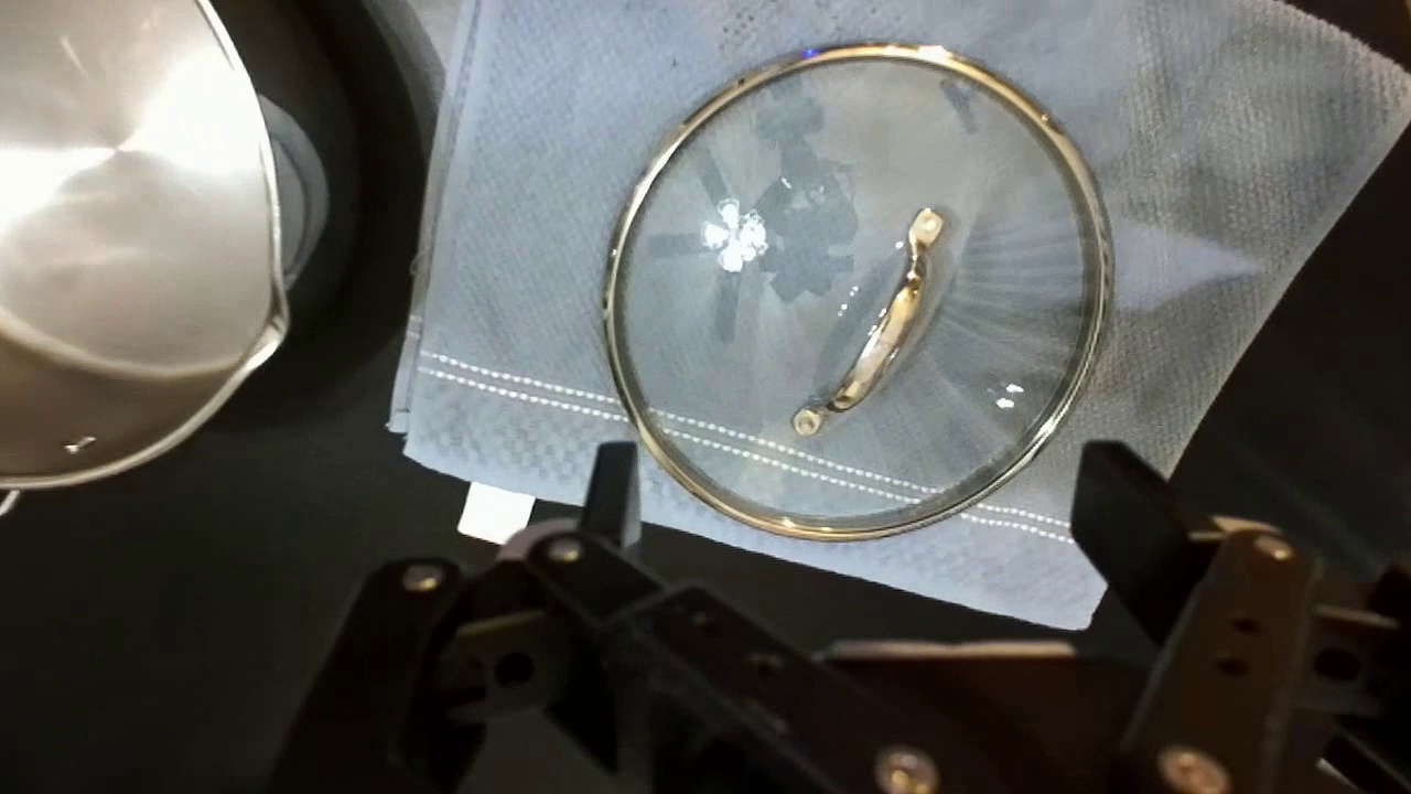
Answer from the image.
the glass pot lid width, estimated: 25.4 cm
